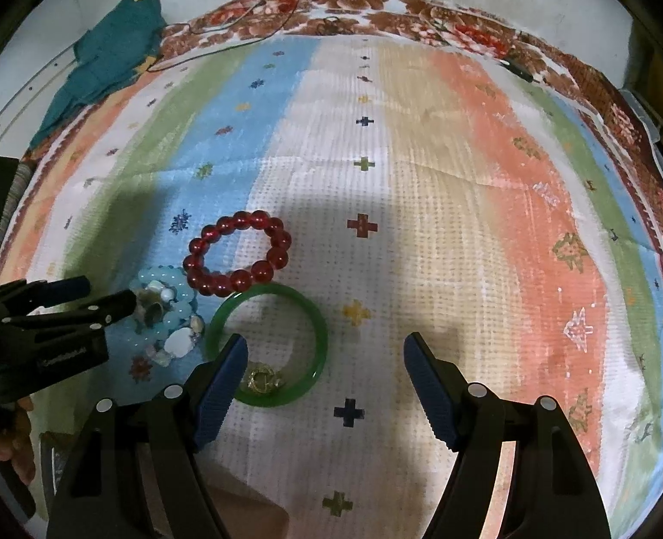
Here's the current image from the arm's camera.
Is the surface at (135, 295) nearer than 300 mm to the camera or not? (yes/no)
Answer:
yes
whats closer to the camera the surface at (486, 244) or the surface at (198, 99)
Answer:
surface at (486, 244)
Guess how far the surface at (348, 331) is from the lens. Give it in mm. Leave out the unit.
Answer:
146
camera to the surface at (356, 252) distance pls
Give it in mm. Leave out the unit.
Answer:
166
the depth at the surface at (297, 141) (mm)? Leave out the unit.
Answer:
213
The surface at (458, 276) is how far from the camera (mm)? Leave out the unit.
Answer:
157
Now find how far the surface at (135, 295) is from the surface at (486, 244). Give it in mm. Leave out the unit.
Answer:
260
